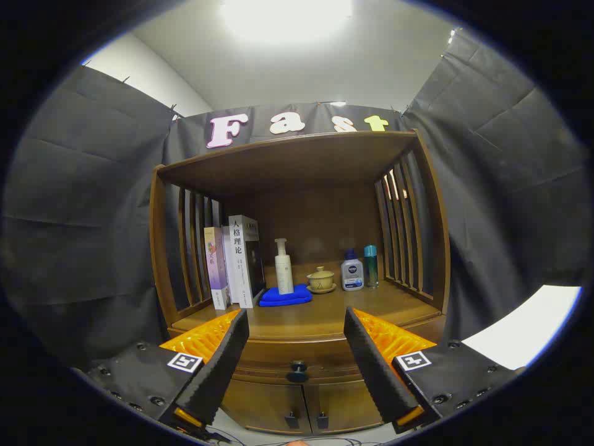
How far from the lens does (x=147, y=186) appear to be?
901 millimetres

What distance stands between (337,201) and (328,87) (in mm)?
2703

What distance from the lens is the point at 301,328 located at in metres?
0.322

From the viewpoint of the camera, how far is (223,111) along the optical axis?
4.284 feet

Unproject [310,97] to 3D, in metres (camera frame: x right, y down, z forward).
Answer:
(0.180, -2.044, 2.350)

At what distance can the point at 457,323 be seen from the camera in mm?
696

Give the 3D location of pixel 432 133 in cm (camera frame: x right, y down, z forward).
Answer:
(96.6, -75.6, 108.3)

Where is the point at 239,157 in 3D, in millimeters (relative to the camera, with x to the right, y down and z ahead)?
(-113, -148, 368)

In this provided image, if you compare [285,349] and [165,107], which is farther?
[165,107]

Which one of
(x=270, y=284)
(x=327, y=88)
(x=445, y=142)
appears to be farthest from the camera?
(x=327, y=88)

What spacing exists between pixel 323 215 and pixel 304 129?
3.245 feet

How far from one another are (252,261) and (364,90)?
119.07 inches

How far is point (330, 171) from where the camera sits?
19.84 inches

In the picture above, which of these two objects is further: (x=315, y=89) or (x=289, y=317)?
(x=315, y=89)

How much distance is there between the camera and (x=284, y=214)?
26.31 inches

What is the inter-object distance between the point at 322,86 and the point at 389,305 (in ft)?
10.200

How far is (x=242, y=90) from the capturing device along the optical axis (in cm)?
238.8

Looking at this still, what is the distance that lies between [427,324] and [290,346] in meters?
0.241

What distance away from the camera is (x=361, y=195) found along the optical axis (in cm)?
65.2

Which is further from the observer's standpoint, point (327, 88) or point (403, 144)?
point (327, 88)

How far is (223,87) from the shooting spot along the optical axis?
2.248 metres

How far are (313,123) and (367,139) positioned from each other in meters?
1.207

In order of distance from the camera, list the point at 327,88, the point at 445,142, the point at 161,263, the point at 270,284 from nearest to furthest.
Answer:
the point at 161,263 → the point at 270,284 → the point at 445,142 → the point at 327,88
